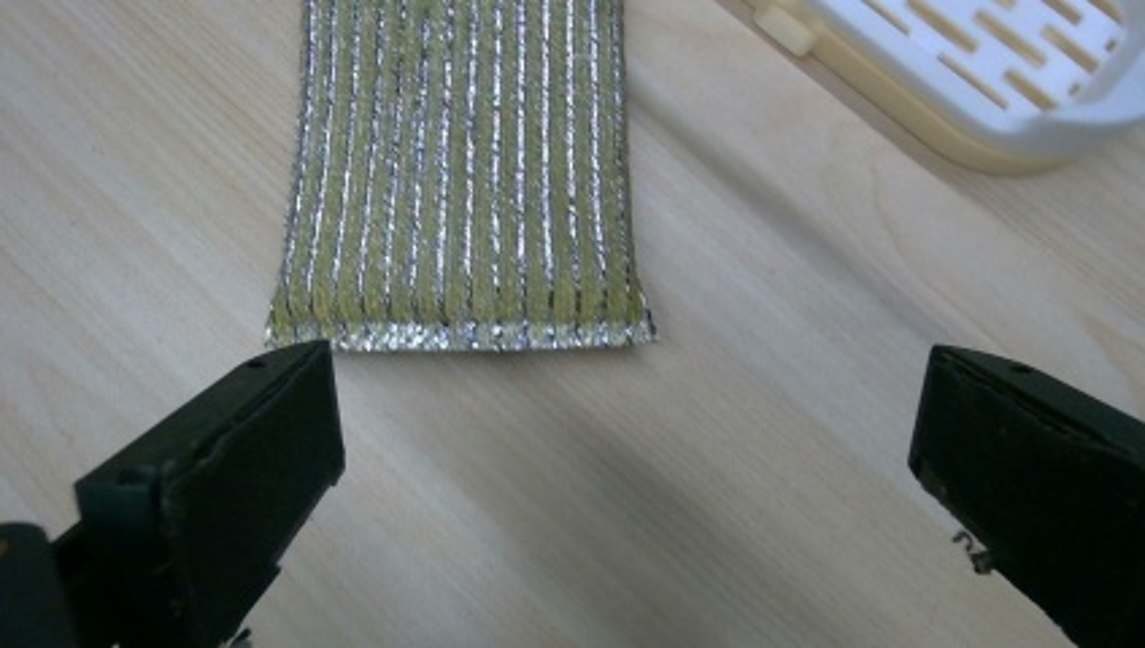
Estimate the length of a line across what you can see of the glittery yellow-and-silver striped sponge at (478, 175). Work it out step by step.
Actual size ≈ 9.0 cm
Edges: (298, 175), (625, 175)
Apparent size = 625 - 298 = 327 px
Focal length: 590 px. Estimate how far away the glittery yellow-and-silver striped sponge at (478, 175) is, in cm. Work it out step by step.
Depth = focal length * actual size / apparent size = 590 * 9.0 / 327 = 16.2 cm
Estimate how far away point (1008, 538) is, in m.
0.071
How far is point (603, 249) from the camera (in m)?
0.156
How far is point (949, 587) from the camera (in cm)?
14.4
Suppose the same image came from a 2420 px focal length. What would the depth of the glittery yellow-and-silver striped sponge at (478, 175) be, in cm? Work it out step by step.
Depth = focal length * actual size / apparent size = 2420 * 9.0 / 327 = 66.6 cm
